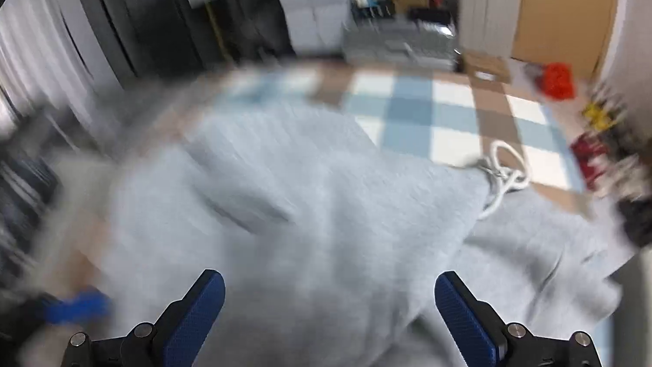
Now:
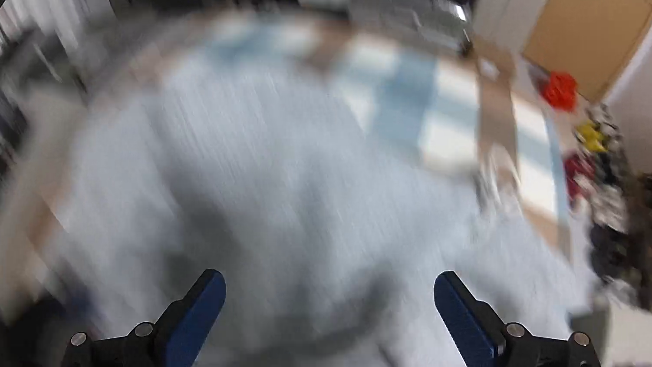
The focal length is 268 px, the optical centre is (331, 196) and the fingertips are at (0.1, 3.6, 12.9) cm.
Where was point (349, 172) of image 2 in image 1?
[370, 178]
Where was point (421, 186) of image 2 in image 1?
[437, 180]
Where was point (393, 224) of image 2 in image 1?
[417, 215]
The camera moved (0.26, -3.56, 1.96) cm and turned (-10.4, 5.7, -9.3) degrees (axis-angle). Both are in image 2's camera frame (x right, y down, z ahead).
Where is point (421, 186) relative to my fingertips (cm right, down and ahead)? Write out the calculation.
Match in image 1: (437, 180)
Lens distortion: small
With the camera's turn undone = (437, 180) rotated by (10.4, -5.7, 9.3) degrees = (414, 147)
Parallax in y = 147 − 186 = -39 px
Pixels from centre = 147 − 196 = -49 px
Depth = (focal length × move down − pixels from centre × move ahead) / parallax = (268 × (-3.56) − (-49) × 1.96) / (-39) = (-954.08 − (-96.04)) / (-39) = -858.04 / (-39) = 22.0 cm
Right of the camera ≈ 7.7 cm
Down from the camera ≈ -0.9 cm
Offset = (right, down, depth) − fingertips = (7.7, -0.9, 22.0) − (0.1, 3.6, 12.9) = (7.6, -4.5, 9.1) cm
Would closing now pinch that exact spot? no
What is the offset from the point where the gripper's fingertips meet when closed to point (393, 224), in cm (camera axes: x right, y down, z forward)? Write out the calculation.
Match in image 1: (417, 215)
Lens distortion: small
With the camera's turn undone = (417, 215) rotated by (10.4, -5.7, 9.3) degrees = (388, 178)
Parallax in y = 178 − 224 = -46 px
Pixels from centre = 178 − 196 = -18 px
Depth = (focal length × move down − pixels from centre × move ahead) / parallax = (268 × (-3.56) − (-18) × 1.96) / (-46) = (-954.08 − (-35.28)) / (-46) = -918.8 / (-46) = 20.0 cm
Right of the camera = (x − centre x) × depth / focal length = (393 − 331) × 20.0 / 268 = 4.6 cm
Down from the camera = (y − centre y) × depth / focal length = (224 − 196) × 20.0 / 268 = 2.1 cm
Offset = (right, down, depth) − fingertips = (4.6, 2.1, 20.0) − (0.1, 3.6, 12.9) = (4.5, -1.5, 7.1) cm
Would closing now pinch that exact spot? no
